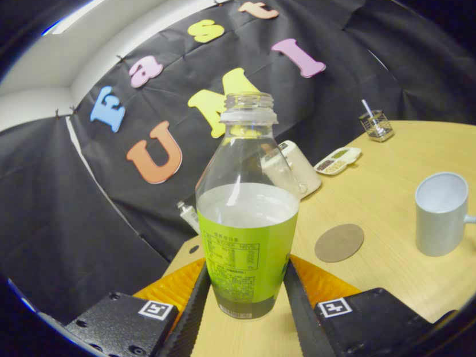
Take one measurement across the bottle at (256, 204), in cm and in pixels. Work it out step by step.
Actual size ≈ 5.7 cm
Endpoints: (198, 211), (299, 200)
Apparent size = √((299 - 198)² + (211 - 200)²) = 102 px
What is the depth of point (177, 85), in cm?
77.3
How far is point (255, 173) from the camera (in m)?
0.094
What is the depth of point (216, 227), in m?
0.094
